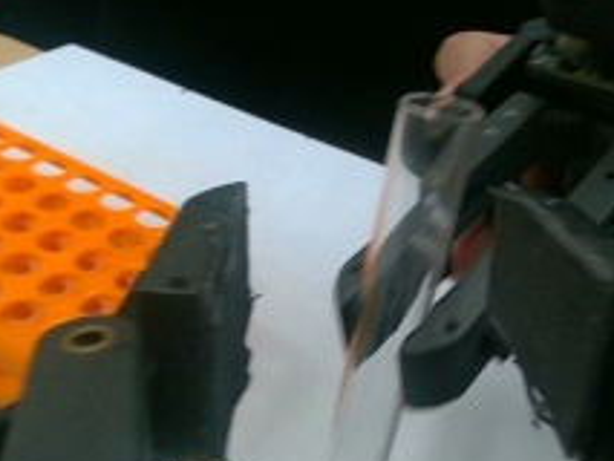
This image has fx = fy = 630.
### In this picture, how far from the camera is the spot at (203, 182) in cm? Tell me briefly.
It's roughly 44.7 cm from the lens.

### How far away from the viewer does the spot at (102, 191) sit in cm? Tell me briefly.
Estimated at 32.8 cm.

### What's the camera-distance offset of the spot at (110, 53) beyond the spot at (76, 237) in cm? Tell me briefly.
Approximately 106.3 cm.

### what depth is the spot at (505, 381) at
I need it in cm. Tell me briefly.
The spot at (505, 381) sits about 34.4 cm away.

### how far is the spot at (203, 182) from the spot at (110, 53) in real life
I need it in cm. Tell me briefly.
About 103.8 cm.

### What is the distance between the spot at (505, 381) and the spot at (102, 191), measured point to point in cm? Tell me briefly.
Close to 24.1 cm.

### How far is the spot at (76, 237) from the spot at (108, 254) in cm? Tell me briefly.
Best guess: 1.8 cm.

